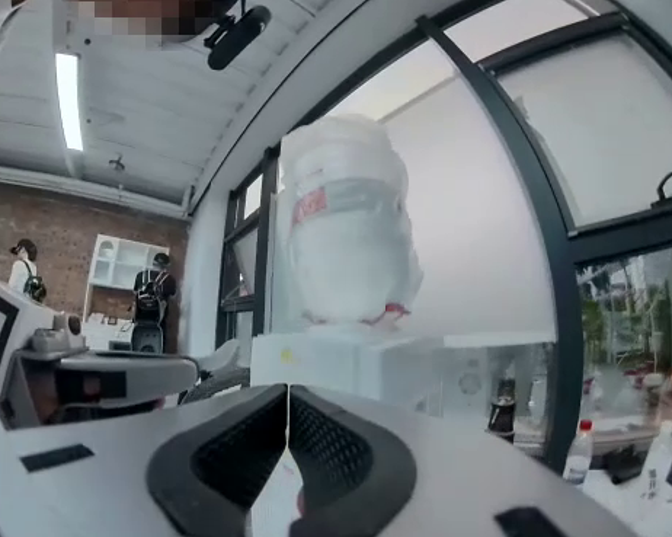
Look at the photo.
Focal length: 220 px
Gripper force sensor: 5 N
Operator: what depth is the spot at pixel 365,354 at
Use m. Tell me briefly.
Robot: 0.25 m, roughly.
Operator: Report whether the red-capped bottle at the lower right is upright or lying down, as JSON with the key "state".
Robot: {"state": "upright"}
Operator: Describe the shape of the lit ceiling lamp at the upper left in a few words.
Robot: Long, narrow rectangle
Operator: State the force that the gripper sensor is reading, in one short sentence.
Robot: The gripper force sensor reads 5 N.
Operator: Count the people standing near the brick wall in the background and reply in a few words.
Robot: Two people
